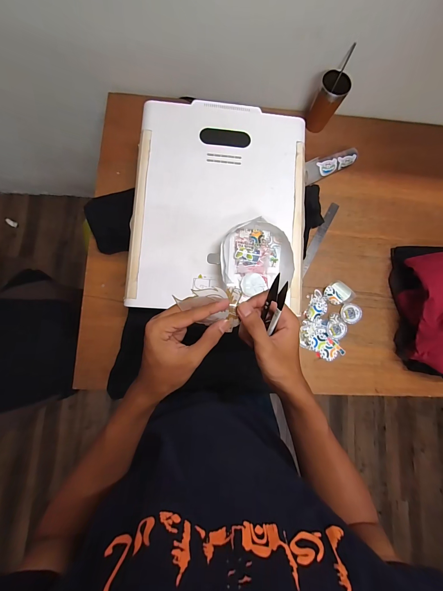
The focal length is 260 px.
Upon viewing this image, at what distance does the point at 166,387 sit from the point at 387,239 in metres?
0.828

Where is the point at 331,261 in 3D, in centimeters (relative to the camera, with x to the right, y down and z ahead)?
(34.2, -10.6, 81.4)

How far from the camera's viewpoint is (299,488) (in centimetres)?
33.2

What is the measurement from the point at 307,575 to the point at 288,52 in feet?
4.363

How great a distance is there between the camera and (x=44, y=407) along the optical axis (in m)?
1.329

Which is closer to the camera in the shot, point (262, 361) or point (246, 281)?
point (262, 361)

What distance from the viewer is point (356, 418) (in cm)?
152.0

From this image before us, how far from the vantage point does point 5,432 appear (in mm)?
1337

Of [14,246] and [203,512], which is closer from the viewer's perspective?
[203,512]

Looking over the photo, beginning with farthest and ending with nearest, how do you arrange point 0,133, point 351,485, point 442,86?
1. point 0,133
2. point 442,86
3. point 351,485

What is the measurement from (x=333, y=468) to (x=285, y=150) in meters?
0.649

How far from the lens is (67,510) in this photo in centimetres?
31.2

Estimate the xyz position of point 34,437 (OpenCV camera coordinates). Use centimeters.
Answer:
(-95.2, 72.3, 133.0)

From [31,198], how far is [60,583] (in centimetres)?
183.6

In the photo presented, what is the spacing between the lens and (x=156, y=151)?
0.620 metres

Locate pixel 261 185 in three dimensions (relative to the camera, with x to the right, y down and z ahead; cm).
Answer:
(9.6, -26.2, 62.5)

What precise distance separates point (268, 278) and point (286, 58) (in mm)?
903

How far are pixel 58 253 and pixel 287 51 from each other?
145.8cm

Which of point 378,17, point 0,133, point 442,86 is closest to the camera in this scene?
point 378,17

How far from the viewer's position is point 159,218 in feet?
1.981

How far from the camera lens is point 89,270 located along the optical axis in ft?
2.393

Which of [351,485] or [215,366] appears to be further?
[215,366]

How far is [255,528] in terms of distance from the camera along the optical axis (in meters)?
0.258
